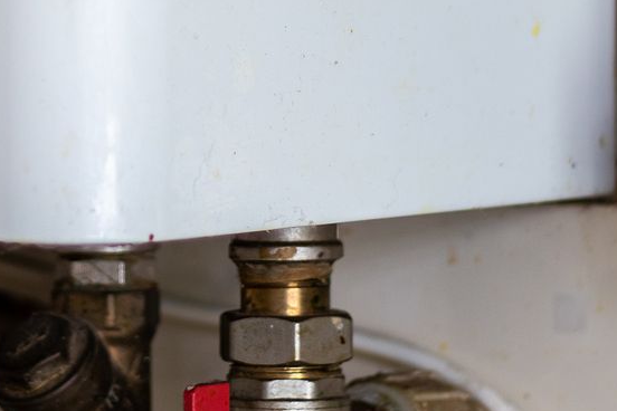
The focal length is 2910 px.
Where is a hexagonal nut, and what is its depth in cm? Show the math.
Position in the image: (287, 340)
Edges: (220, 340), (350, 337)
Size in the image = sqrt((350 - 220)^2 + (340 - 337)^2) = 130 px
True size ≈ 3.9 cm
Depth = focal length * true size / size in the image = 2910 * 3.9 / 130 = 87.3 cm
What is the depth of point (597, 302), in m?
0.942
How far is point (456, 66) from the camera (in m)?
0.863
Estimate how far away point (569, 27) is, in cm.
91.3
